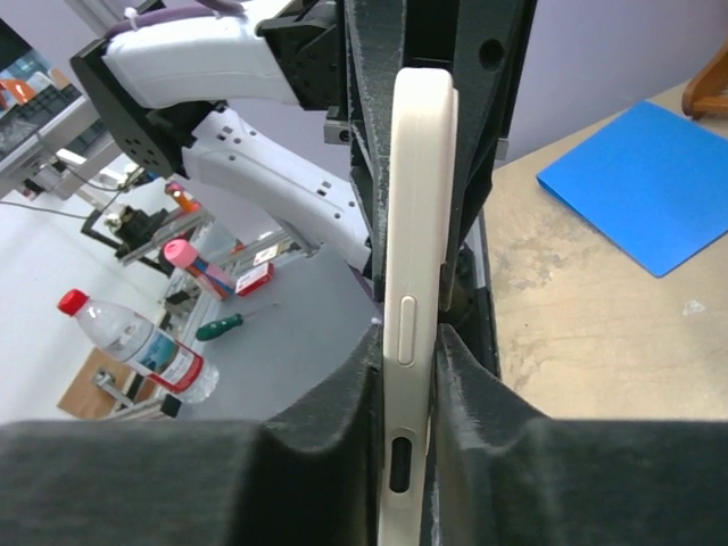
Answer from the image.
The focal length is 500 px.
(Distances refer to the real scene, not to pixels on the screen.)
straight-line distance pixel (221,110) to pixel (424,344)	43.1 cm
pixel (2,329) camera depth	240.4 cm
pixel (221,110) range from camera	48.2 cm
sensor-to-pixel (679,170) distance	48.4 cm
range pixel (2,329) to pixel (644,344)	275.1 cm
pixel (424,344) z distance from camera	11.4 cm
